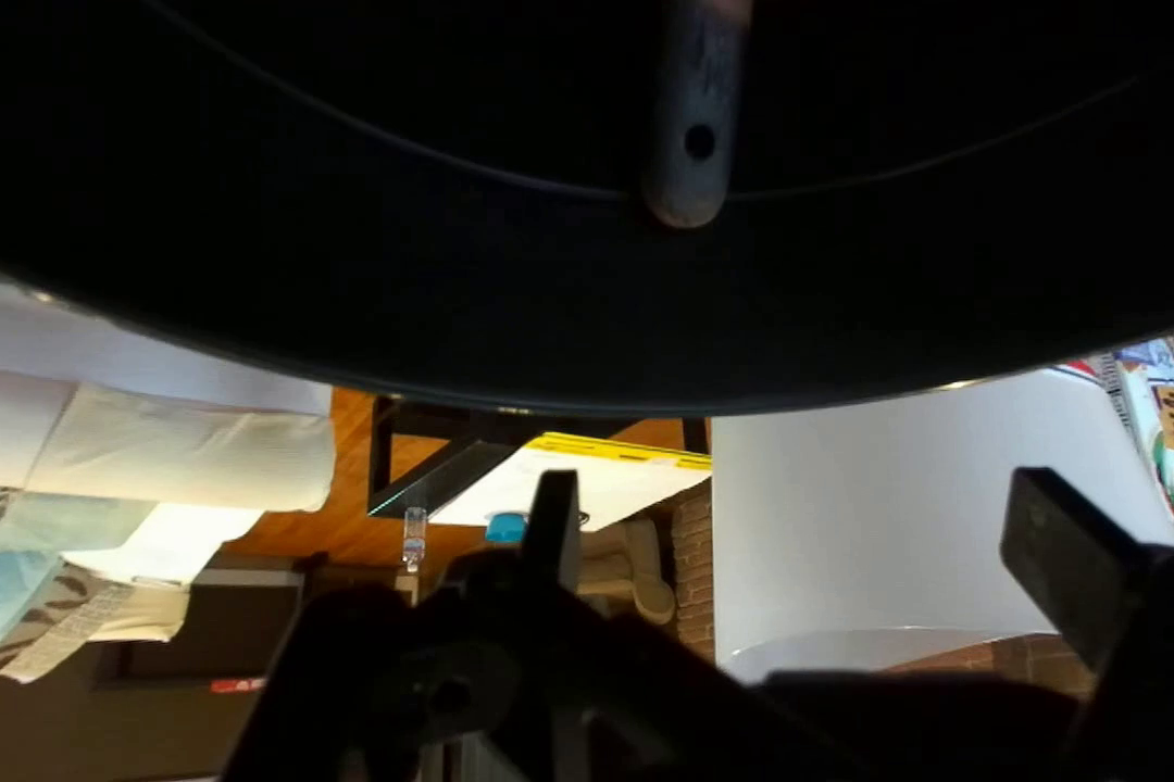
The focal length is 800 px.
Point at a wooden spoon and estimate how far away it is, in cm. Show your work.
Pixel: (692, 179)
Opposite edges: (656, 107), (736, 117)
Span in pixels = √((736 - 656)² + (117 - 107)²) = 81 px
Real span ≈ 2.1 cm
Depth = focal length × real span / span in pixels = 800 × 2.1 / 81 = 20.7 cm
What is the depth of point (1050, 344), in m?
0.181
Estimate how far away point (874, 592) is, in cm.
30.8
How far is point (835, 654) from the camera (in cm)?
32.8
